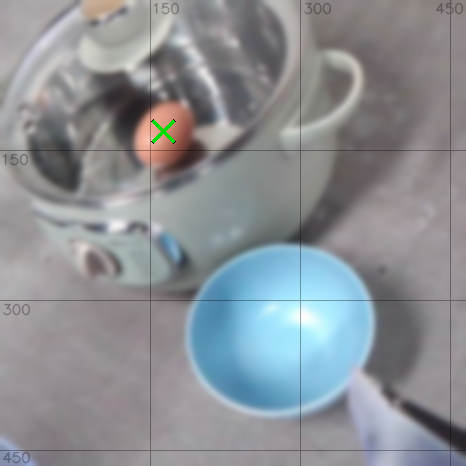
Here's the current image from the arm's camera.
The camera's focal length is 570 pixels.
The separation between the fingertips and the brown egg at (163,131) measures 13.5 inches.
